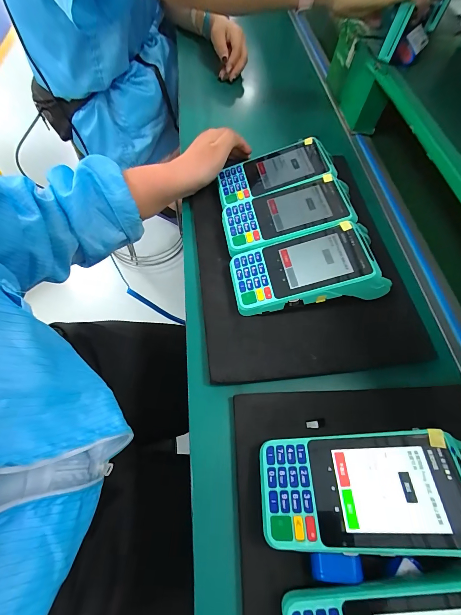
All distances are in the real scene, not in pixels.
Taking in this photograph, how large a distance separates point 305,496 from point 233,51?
717 mm

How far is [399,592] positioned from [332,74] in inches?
29.68

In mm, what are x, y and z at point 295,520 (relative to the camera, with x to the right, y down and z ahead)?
(47, 155, 208)

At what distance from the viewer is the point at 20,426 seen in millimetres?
167

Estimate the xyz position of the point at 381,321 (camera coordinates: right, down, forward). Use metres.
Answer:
(0.170, 0.016, 0.322)

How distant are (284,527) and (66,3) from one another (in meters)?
0.694

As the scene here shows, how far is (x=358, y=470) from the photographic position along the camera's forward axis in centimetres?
21.7

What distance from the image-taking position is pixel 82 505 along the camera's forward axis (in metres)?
0.196

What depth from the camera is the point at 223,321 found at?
0.319m

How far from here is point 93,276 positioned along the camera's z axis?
1.188 metres

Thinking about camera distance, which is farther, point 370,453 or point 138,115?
point 138,115

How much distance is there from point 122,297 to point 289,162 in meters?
1.028

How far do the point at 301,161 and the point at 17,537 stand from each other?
435mm

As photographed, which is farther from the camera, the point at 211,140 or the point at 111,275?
the point at 111,275

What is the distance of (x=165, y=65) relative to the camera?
66.5cm

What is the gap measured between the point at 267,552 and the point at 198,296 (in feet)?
0.790

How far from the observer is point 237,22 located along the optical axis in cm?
46.6

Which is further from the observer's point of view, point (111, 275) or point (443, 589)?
point (111, 275)

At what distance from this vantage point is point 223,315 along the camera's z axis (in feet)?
1.053

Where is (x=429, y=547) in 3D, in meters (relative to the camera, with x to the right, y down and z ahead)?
(0.127, 0.154, 0.183)

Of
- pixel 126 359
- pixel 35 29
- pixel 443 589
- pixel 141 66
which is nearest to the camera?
pixel 443 589

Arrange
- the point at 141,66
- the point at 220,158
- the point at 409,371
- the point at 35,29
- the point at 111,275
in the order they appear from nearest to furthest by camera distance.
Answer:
the point at 409,371, the point at 220,158, the point at 35,29, the point at 141,66, the point at 111,275

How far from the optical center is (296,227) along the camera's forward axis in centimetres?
32.6
